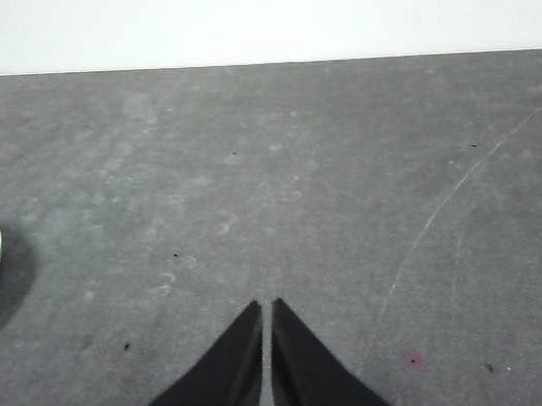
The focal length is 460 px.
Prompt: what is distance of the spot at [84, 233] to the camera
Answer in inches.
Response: approx. 14.2 inches

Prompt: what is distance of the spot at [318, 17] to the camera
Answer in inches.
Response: approx. 25.9 inches

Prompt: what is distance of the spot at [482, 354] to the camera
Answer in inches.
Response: approx. 9.7 inches

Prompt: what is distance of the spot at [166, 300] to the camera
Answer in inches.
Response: approx. 11.6 inches

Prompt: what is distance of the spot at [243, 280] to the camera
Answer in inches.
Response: approx. 12.0 inches

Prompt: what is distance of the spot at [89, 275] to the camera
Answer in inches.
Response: approx. 12.5 inches

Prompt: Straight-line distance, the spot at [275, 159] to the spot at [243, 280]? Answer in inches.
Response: approx. 6.7 inches

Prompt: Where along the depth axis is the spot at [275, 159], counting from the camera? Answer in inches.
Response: approx. 17.5 inches

